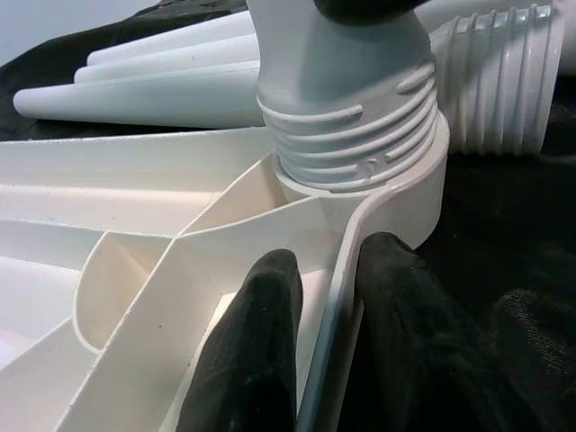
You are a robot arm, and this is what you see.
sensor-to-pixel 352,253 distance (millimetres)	92
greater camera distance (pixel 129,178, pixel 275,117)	pixel 129,178
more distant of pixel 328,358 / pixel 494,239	pixel 494,239
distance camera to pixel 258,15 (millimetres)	90
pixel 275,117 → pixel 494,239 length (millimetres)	82
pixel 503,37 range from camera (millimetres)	117
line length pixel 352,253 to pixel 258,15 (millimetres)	63
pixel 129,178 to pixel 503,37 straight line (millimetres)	198
